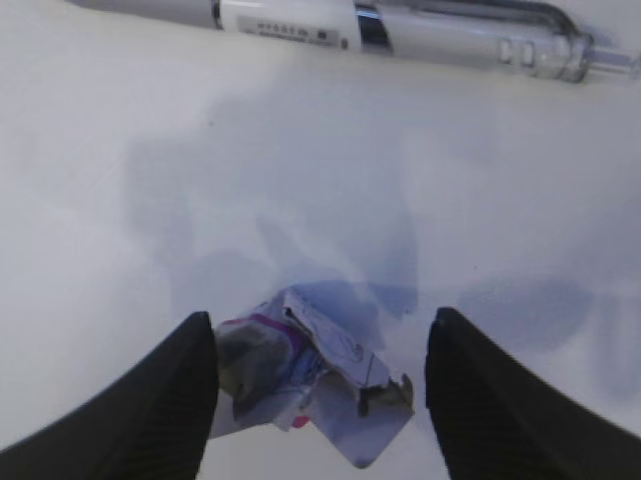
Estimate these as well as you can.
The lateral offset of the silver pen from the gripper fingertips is 4.7 centimetres right.
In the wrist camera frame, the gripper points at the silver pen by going up.
